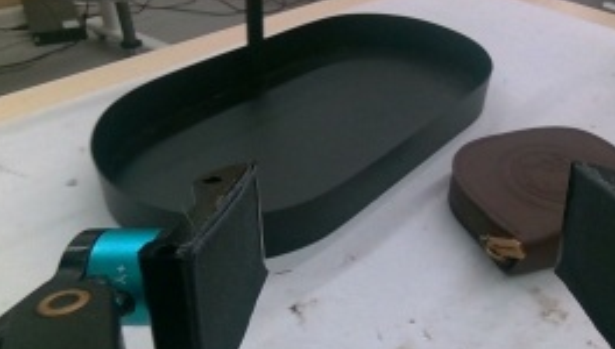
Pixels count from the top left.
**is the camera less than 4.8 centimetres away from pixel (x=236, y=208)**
No.

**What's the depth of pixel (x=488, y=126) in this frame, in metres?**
Around 0.35 metres.

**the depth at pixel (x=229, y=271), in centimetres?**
It's roughly 9 centimetres from the lens.

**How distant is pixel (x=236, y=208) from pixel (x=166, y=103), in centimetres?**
approx 26 centimetres

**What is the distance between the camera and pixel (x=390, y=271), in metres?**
Pixel (x=390, y=271) sits about 0.24 metres away.

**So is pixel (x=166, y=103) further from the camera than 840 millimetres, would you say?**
No.

